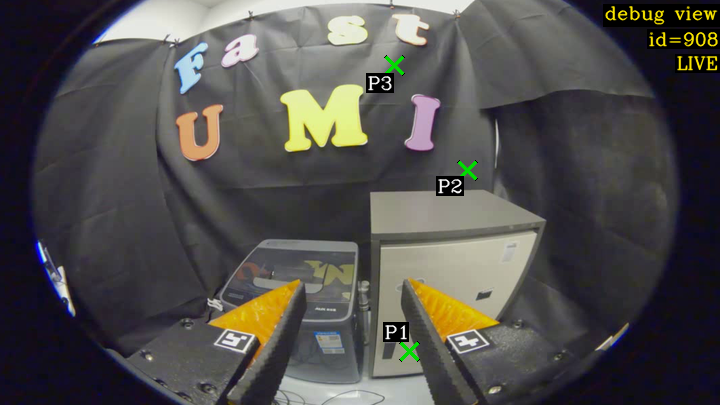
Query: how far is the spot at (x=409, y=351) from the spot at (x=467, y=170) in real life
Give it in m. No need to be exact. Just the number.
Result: 0.86
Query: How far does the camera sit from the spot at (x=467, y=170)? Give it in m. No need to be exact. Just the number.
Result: 0.90
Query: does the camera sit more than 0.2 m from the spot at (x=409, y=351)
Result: Yes.
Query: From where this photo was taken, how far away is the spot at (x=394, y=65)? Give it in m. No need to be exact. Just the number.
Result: 0.77
